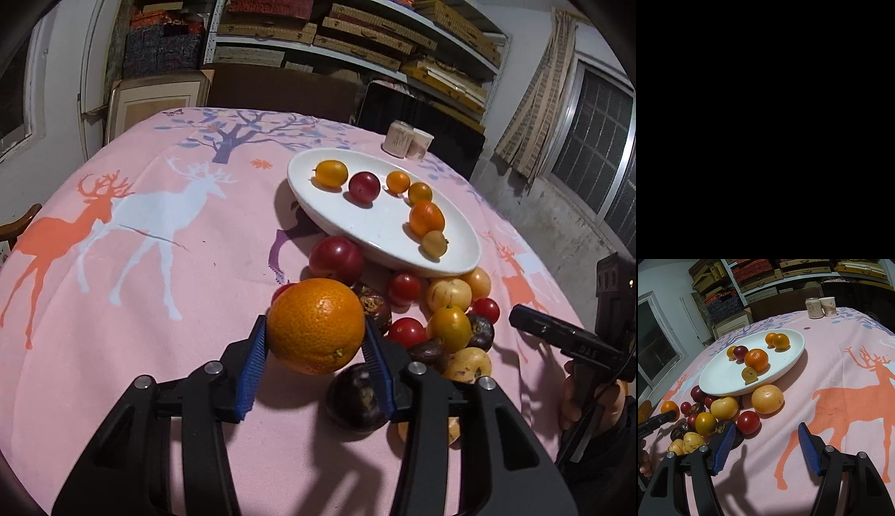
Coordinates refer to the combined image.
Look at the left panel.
The red plum at 336,259 is how far from the camera?
(A) 0.091m
(B) 0.322m
(C) 0.049m
(D) 0.172m
(D)
Next, the distance between the dark round fruit at 355,397 and the orange at 316,325.
(A) 0.136m
(B) 0.051m
(C) 0.083m
(B)
From this vantage point, how far off is the orange at 316,325?
(A) 0.095m
(B) 0.046m
(A)
Please tell me the depth of the dark round fruit at 355,397 as seen from the camera.
(A) 0.290m
(B) 0.179m
(C) 0.068m
(D) 0.110m
(D)
